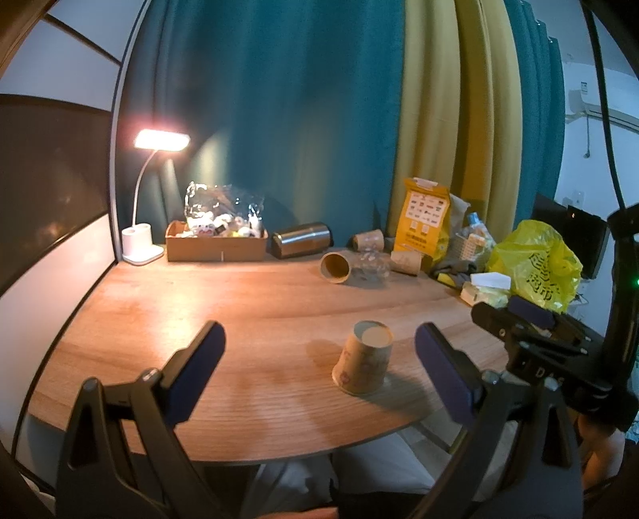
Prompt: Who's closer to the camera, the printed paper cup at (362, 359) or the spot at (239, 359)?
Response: printed paper cup at (362, 359)

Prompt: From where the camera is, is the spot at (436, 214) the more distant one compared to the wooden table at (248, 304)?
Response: Yep.

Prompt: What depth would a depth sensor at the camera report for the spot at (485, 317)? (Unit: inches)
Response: 5.9

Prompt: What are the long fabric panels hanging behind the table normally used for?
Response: blocking light or giving privacy

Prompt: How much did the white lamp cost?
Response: I can't tell the lamp's price from a photo.

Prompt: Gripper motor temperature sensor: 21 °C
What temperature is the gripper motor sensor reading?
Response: 21 °C

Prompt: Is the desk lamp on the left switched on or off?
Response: switched on

